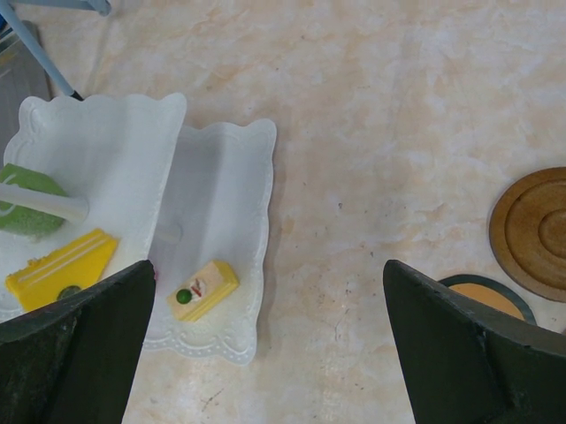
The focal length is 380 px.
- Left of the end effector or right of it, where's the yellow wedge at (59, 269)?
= left
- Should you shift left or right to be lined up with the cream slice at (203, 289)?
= left
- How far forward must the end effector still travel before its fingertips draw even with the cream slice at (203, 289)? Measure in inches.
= 3.9
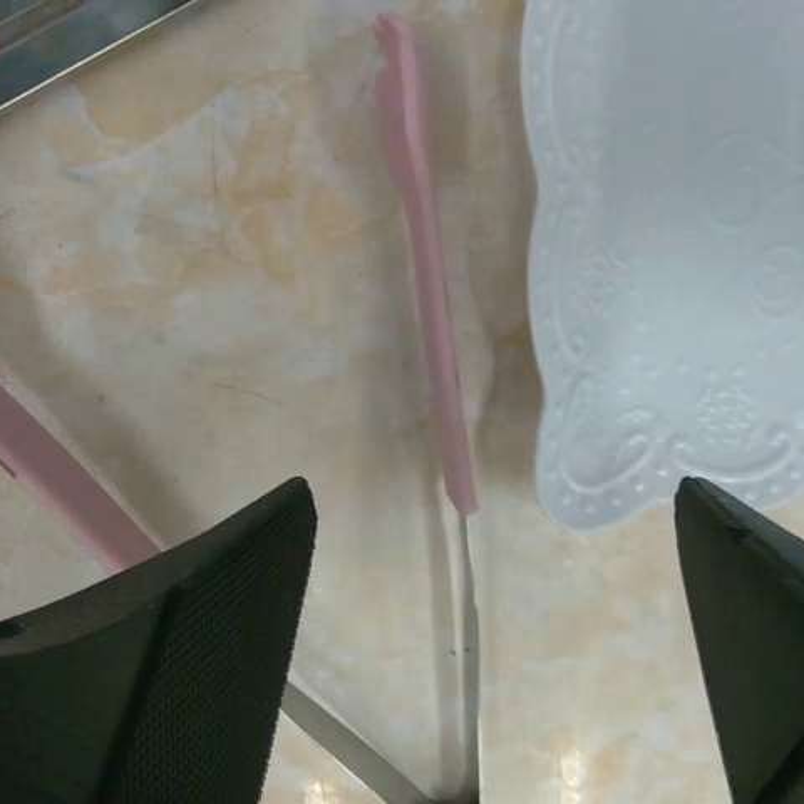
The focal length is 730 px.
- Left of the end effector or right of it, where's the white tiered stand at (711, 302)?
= right
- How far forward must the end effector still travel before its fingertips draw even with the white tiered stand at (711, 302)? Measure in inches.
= 3.5
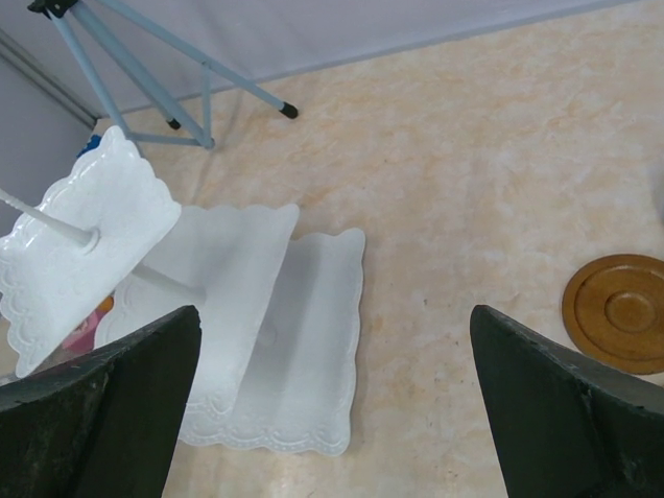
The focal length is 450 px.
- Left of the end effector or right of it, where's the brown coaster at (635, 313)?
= right
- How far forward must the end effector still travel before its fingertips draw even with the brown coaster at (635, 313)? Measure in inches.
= 5.2
